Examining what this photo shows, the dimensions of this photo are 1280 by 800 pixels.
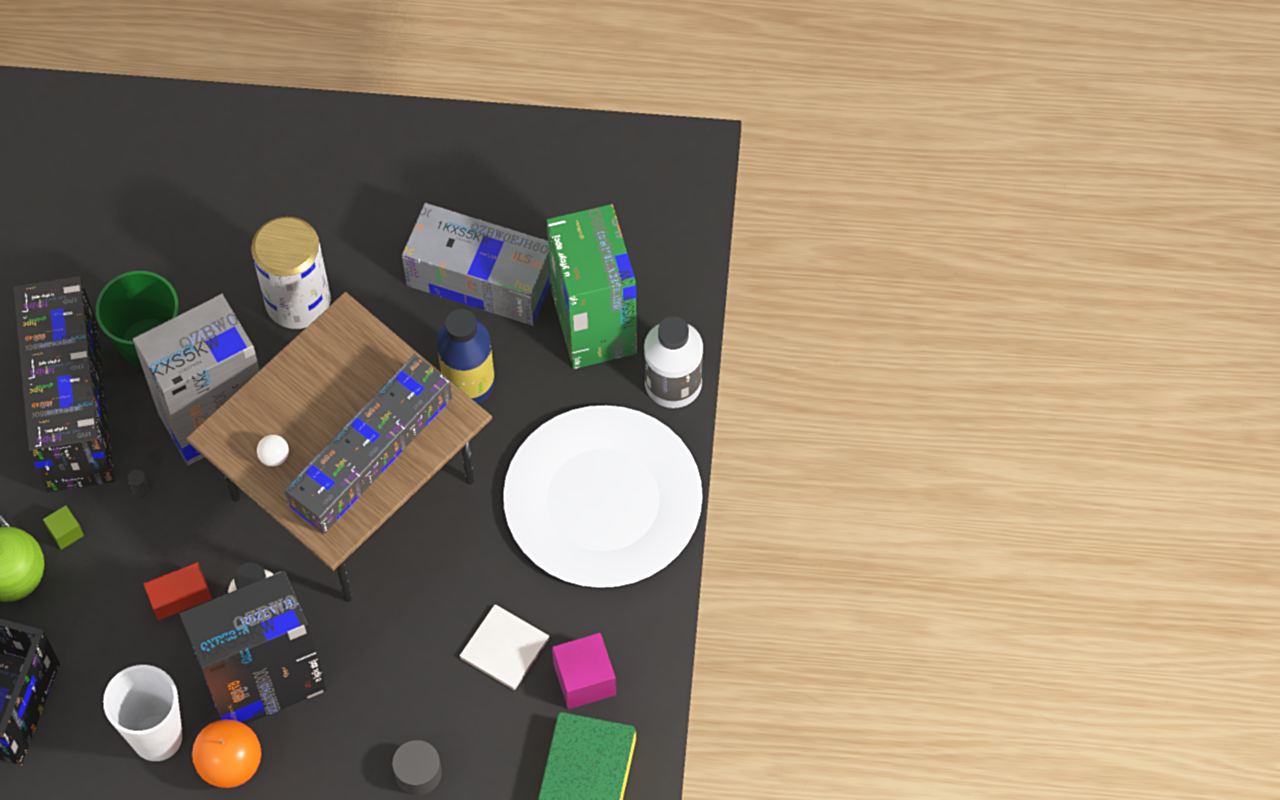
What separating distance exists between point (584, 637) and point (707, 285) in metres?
0.42

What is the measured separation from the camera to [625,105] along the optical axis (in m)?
4.05

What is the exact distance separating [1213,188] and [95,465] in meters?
1.62

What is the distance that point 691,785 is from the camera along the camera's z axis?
3649 millimetres

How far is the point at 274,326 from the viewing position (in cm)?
314.0

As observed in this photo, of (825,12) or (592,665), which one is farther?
(825,12)

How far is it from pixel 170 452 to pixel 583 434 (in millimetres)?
409

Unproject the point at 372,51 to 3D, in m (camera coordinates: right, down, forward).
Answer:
(-0.351, -0.458, 4.089)

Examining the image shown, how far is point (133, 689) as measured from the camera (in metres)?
2.90

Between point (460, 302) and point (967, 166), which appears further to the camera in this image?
point (967, 166)

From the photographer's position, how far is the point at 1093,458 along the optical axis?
3.83 metres

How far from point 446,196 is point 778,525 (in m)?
0.78

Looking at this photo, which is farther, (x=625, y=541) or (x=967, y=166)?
(x=967, y=166)

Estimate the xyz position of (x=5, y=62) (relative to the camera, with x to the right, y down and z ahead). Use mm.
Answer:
(-833, -443, 4086)

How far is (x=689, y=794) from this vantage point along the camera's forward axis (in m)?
3.64

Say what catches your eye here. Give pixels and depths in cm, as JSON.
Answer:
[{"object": "box", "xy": [368, 443], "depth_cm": 287.9}, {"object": "cup", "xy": [145, 711], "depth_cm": 294.4}]

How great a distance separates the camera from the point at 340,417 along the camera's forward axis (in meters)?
2.93

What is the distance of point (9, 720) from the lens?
2.87m
